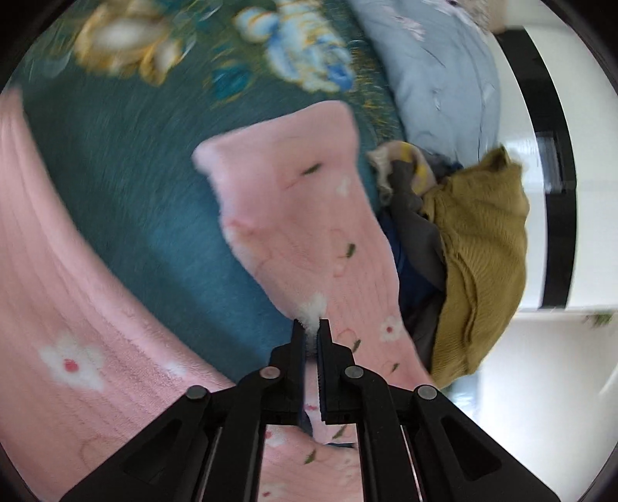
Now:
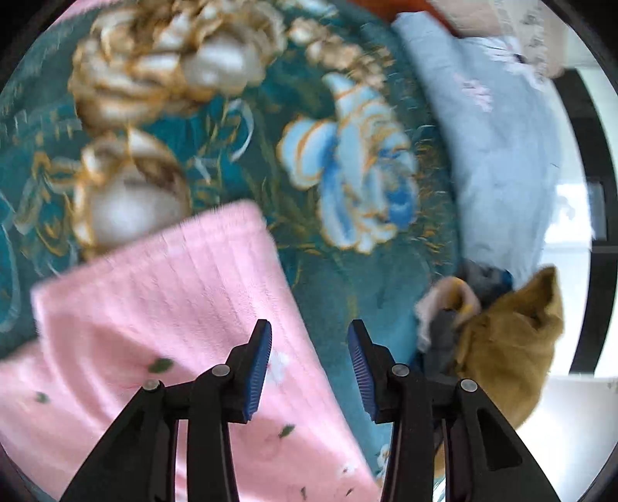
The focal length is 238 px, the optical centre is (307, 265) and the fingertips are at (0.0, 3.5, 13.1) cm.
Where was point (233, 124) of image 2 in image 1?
[204, 2]
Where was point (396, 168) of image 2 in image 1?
[333, 54]
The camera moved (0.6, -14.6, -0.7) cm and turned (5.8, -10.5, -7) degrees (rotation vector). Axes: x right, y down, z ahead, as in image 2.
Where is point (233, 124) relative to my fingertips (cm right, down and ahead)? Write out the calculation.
Match in image 1: (204, 2)
Lens distortion: too large to triangulate
Depth by eye ≈ 14.7 cm
Right of the camera ≈ -5.5 cm
Down from the camera ≈ -10.4 cm
From the fingertips = (right, down, depth) − fingertips = (-5.5, -10.4, 14.7) − (0.0, 3.5, 13.1) = (-5.5, -13.9, 1.6) cm
If I closed now, would that point be between the fingertips? no
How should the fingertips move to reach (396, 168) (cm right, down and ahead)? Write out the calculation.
Match in image 1: (333, 54)
Lens distortion: too large to triangulate
Depth by eye ≈ 25.3 cm
Right of the camera ≈ 10.6 cm
Down from the camera ≈ -11.5 cm
From the fingertips = (right, down, depth) − fingertips = (10.6, -11.5, 25.3) − (0.0, 3.5, 13.1) = (10.6, -15.0, 12.2) cm
If I closed now, would that point be between the fingertips? no
